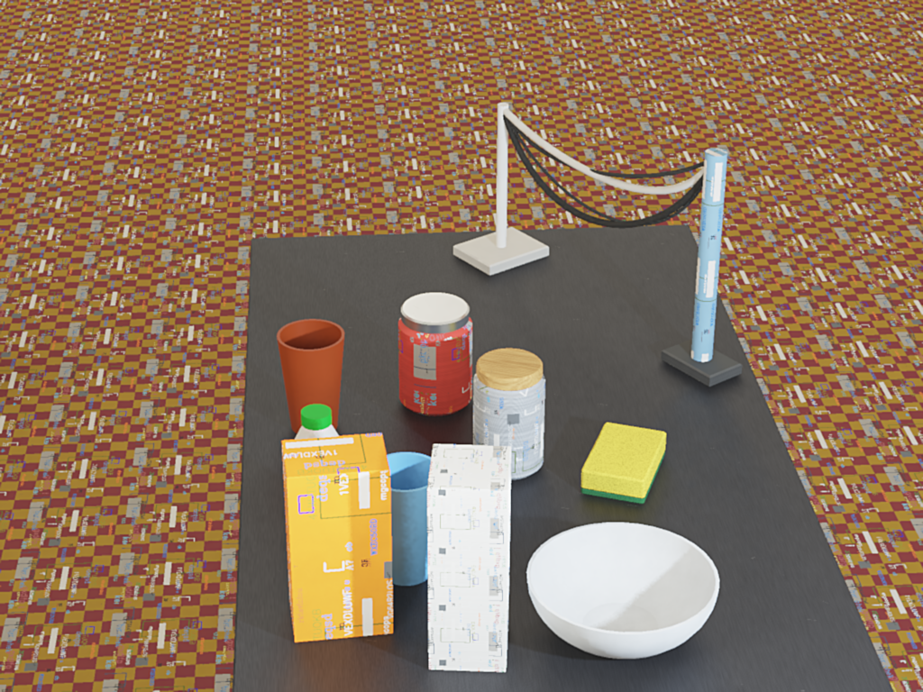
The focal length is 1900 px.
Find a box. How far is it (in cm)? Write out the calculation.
Location: (338, 536)
Edge pixels: (334, 436), (344, 637)
Span in the image = √((344 - 334)² + (637 - 436)²) = 201 px
Physical span ≈ 19.2 cm
Distance from the camera = focal length × physical span / span in the image = 1900 × 19.2 / 201 = 181.5 cm
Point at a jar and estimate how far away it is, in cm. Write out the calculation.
Location: (435, 354)
Edge pixels: (435, 293), (435, 415)
Span in the image = 415 - 293 = 122 px
Physical span ≈ 13.6 cm
Distance from the camera = focal length × physical span / span in the image = 1900 × 13.6 / 122 = 211.8 cm
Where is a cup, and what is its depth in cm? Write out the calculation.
Location: (311, 366)
Edge pixels: (284, 377), (341, 372)
Span in the image = √((341 - 284)² + (377 - 372)²) = 57 px
Physical span ≈ 6.1 cm
Distance from the camera = focal length × physical span / span in the image = 1900 × 6.1 / 57 = 203.3 cm
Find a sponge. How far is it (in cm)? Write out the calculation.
Location: (623, 463)
Edge pixels: (588, 456), (658, 468)
Span in the image = √((658 - 588)² + (468 - 456)²) = 71 px
Physical span ≈ 7.3 cm
Distance from the camera = focal length × physical span / span in the image = 1900 × 7.3 / 71 = 195.4 cm
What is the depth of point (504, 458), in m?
1.671
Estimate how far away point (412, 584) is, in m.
1.836
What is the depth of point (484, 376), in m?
1.953
